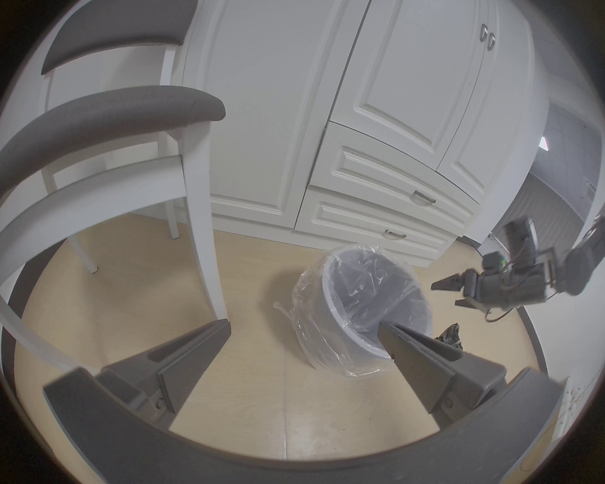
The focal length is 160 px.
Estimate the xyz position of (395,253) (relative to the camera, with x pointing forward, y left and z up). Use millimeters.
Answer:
(700, -437, -51)

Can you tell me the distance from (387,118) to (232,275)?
633mm

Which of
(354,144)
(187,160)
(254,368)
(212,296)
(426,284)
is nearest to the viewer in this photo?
(187,160)

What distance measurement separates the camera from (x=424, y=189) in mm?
460

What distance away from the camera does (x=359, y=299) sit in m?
0.35

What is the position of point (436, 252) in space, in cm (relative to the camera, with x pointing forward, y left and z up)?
(69.7, -69.6, -5.2)

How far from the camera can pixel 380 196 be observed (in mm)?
484

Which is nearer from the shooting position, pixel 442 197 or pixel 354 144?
pixel 354 144

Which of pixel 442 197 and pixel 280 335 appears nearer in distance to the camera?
pixel 280 335

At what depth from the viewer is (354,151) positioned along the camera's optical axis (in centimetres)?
39.7

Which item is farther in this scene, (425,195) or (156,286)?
(425,195)

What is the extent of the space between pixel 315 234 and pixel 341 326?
0.44 metres

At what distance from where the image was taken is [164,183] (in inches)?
4.32

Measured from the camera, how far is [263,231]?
600 mm

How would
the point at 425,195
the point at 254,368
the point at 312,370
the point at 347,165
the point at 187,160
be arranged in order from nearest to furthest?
the point at 187,160
the point at 254,368
the point at 312,370
the point at 347,165
the point at 425,195

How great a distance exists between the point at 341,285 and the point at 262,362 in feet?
0.85

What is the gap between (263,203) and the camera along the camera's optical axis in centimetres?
51.4

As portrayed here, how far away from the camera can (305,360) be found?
0.35 m

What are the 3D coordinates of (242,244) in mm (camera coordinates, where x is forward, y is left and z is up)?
(578, 220, -7)

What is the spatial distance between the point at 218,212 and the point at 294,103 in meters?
0.41

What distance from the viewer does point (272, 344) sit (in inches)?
14.22

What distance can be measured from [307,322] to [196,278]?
36.1 centimetres

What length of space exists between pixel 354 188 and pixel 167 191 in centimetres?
46.6
